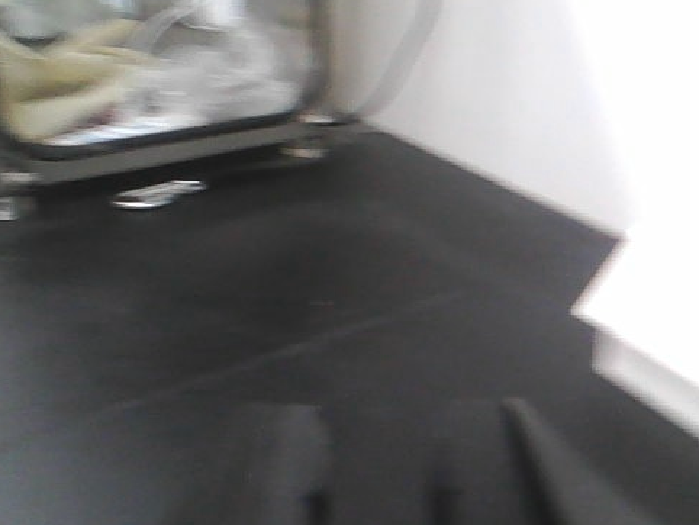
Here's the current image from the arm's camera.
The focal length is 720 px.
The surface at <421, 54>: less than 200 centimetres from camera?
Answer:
yes
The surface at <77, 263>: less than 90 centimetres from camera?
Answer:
yes
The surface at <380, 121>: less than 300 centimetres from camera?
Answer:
yes
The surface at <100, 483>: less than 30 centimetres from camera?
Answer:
no
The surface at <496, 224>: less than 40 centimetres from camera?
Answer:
no
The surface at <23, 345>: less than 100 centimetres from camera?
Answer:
yes
